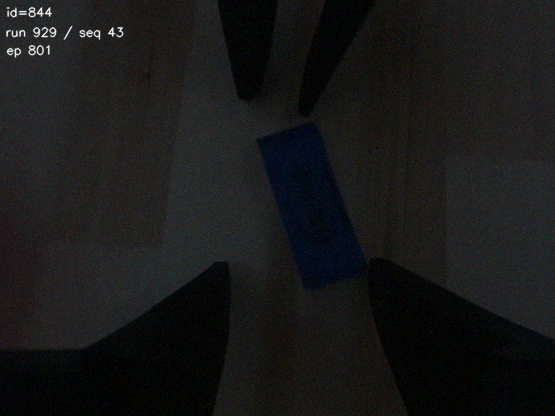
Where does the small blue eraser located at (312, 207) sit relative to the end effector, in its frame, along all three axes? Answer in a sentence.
Head 4 mm to the right, 19 mm up and 9 mm forward.
